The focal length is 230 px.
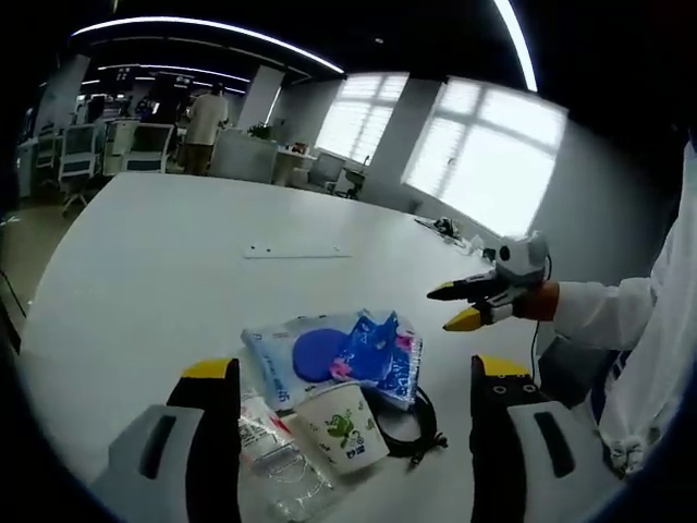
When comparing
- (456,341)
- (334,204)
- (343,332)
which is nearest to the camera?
(343,332)

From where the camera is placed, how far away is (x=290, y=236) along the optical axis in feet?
1.884

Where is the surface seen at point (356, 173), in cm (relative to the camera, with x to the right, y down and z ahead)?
(1.3, -118.5, 304.0)

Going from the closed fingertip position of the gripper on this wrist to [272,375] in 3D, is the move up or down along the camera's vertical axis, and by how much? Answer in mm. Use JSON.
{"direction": "down", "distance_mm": 75}

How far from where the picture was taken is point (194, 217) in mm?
457

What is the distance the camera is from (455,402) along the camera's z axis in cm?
28.2

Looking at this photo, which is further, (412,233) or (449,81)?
(449,81)

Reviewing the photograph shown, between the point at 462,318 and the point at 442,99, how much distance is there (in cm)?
329.3

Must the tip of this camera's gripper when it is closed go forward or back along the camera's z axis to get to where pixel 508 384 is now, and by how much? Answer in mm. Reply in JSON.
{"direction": "back", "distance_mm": 59}

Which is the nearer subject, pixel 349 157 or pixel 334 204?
pixel 334 204

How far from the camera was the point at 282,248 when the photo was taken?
0.504 meters

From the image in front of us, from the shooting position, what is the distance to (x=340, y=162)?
3.003 m

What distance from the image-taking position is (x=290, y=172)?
3160mm

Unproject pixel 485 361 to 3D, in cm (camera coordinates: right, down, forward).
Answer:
(6.4, 5.0, 9.2)

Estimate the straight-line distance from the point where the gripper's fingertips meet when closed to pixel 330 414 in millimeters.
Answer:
96

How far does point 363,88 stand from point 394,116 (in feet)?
3.980

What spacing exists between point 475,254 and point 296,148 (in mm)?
3172

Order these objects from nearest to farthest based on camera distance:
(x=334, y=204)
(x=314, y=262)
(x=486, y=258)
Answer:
(x=314, y=262)
(x=334, y=204)
(x=486, y=258)

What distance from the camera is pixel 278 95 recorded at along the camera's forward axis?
487.6 centimetres

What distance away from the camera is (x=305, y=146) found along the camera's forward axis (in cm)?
343.0

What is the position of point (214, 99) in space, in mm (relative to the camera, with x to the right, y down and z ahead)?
(-1509, -1697, 1647)

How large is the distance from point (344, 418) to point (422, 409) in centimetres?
13.8

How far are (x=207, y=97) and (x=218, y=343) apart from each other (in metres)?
2.677

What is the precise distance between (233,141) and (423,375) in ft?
5.543

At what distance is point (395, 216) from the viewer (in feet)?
4.580

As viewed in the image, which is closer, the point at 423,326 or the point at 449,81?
the point at 423,326

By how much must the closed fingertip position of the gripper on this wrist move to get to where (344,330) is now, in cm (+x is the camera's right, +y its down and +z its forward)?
(-1.4, 5.8, 21.3)
